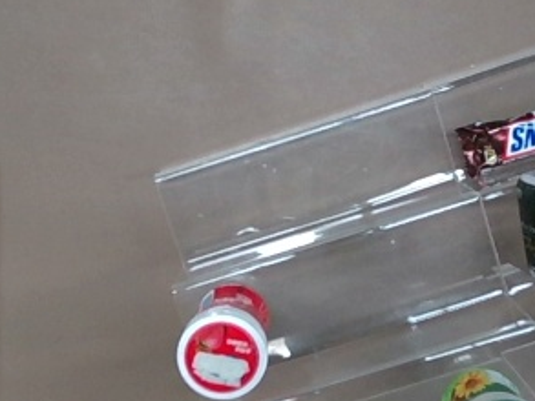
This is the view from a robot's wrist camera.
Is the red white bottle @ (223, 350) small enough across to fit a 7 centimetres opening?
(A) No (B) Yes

B

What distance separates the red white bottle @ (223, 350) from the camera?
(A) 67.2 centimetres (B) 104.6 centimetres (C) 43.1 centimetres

C

